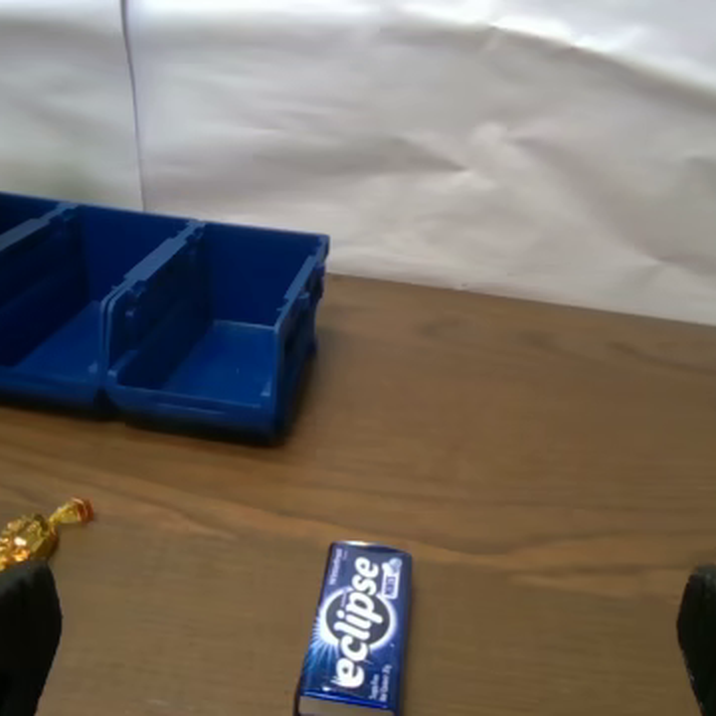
**which direction should the robot hand go, and how much, to face the blue pack at (351,675) straight on**
1.1 cm left; 14.2 cm down

**which way to nudge the arm for the blue tray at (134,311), left or right**
left

**how far do I still have to push forward to be even with the blue tray**
27.4 cm

